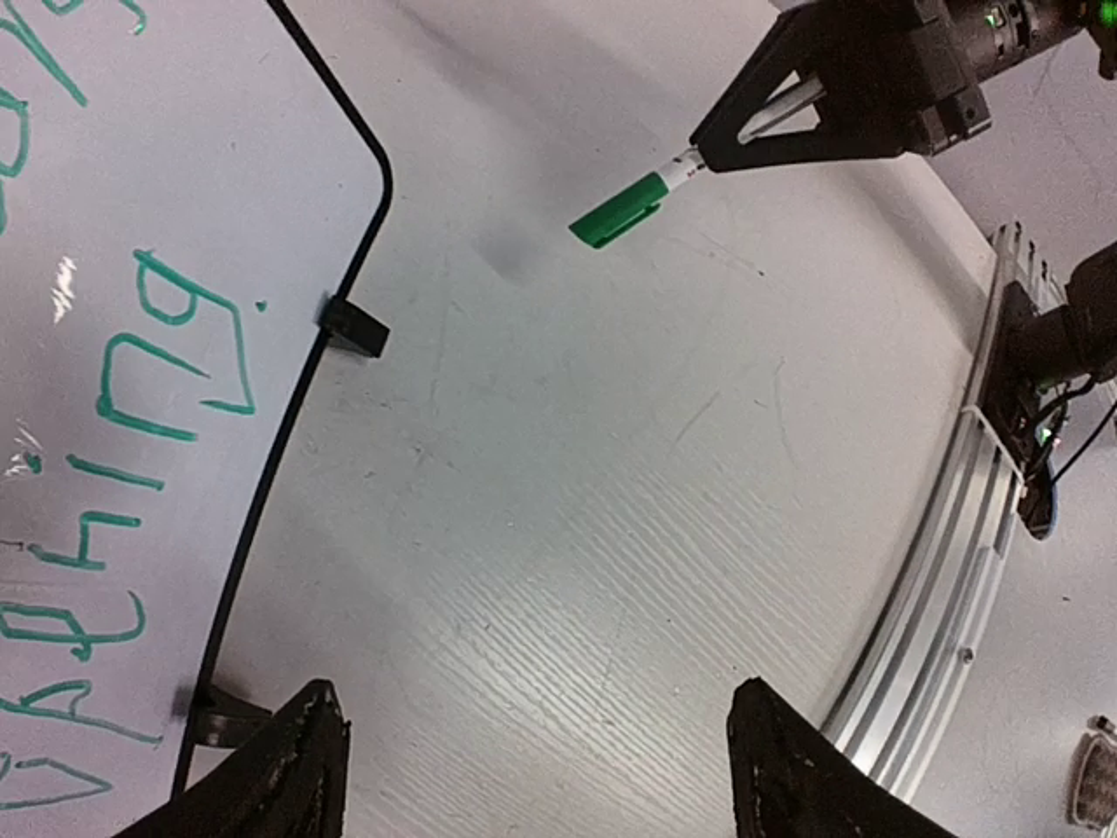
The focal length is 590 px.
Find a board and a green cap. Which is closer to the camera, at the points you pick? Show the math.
Board: at (196, 182), depth: about 14.9 cm
Green cap: at (606, 222), depth: about 22.3 cm
Compare the depths: 14.9 < 22.3
Closer to the camera: board
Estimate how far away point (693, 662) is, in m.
0.25
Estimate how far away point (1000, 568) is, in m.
0.33
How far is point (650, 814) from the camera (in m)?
0.22
